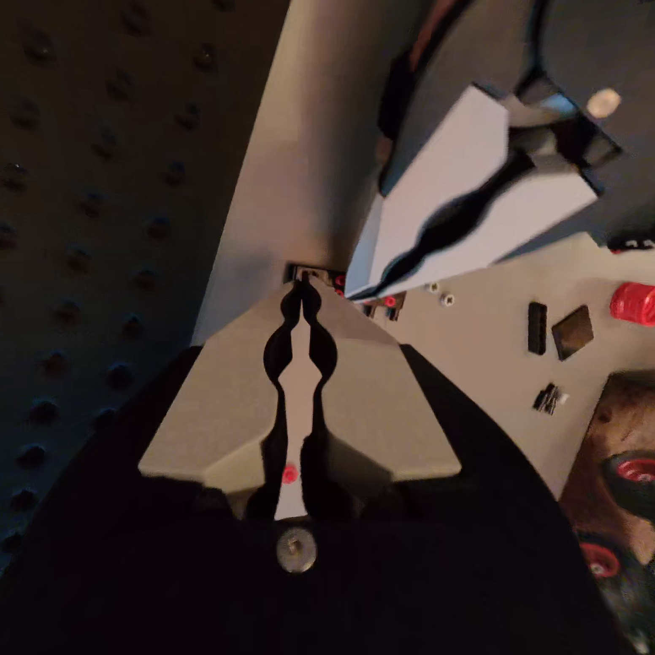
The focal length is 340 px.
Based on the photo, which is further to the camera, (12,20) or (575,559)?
(12,20)

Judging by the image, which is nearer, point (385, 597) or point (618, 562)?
point (385, 597)

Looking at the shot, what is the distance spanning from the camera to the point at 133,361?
0.142 meters

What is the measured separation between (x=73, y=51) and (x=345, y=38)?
113 millimetres

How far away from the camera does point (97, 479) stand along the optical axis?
6.0 centimetres

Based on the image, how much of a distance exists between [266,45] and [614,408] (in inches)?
13.90

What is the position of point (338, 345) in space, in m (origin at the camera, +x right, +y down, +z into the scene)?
(0.002, 0.005, 0.096)

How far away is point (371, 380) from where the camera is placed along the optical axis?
0.280 ft

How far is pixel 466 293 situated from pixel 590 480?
0.215 m

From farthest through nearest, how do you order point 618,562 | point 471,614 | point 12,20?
1. point 618,562
2. point 12,20
3. point 471,614

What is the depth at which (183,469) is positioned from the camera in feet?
0.206

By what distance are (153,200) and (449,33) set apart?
111mm

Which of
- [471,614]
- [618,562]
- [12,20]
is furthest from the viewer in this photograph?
[618,562]

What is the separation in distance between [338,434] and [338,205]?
0.443ft

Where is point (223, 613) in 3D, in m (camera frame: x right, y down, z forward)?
(-0.013, 0.036, 0.044)

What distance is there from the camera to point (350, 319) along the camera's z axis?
0.107 meters

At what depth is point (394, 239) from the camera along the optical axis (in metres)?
0.138

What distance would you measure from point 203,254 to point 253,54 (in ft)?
0.268

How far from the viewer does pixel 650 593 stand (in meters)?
0.270

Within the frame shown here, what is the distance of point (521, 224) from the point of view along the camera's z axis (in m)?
0.132

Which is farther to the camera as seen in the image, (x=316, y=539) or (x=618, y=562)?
(x=618, y=562)

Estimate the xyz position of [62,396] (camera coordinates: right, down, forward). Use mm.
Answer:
(-111, 29, 134)

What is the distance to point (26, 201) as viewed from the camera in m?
0.111
